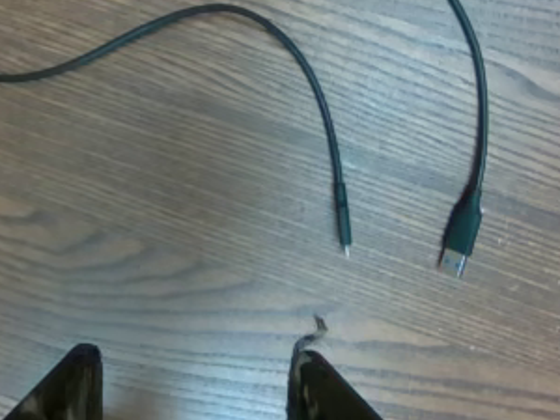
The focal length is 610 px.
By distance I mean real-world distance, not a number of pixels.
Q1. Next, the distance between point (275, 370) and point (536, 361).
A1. Straight line: 15.0 cm.

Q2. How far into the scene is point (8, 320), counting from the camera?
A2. Roughly 35.7 cm from the viewpoint.

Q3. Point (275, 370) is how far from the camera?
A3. The depth is 37.0 cm.

